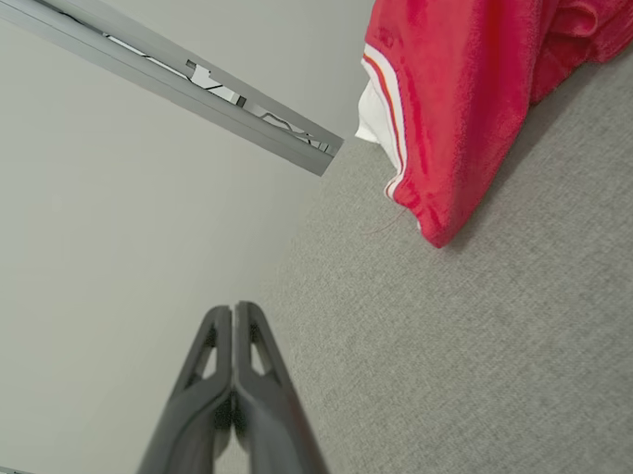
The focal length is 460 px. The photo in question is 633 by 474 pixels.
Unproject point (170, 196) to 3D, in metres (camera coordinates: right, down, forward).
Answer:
(-0.230, -0.064, 0.701)

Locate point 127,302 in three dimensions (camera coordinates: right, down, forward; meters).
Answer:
(-0.338, 0.119, 0.777)

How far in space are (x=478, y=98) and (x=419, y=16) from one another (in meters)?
0.069

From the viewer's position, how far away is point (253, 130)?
2.239 ft

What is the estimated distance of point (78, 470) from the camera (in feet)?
3.143

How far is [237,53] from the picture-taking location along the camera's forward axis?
624mm

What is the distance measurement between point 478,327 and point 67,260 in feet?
2.297

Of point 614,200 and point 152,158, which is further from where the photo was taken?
point 152,158

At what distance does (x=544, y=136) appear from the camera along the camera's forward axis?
212 millimetres

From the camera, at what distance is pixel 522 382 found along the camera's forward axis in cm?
17.6

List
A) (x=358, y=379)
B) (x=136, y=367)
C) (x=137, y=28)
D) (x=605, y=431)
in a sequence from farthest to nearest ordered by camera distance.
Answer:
(x=136, y=367)
(x=137, y=28)
(x=358, y=379)
(x=605, y=431)

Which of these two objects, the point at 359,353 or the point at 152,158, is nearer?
the point at 359,353

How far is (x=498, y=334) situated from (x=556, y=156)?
7.6 cm

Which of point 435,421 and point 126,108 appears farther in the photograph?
point 126,108

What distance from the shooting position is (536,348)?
17.7cm

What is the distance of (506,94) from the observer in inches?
8.02

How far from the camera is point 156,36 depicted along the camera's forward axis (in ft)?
1.926

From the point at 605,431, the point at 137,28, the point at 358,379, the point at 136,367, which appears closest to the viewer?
the point at 605,431

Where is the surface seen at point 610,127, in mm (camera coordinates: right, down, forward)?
(107, -41, 189)

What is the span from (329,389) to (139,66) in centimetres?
52.7

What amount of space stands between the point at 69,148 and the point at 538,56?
62.1cm

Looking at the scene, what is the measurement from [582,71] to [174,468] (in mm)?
219

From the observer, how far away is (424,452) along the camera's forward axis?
7.73 inches
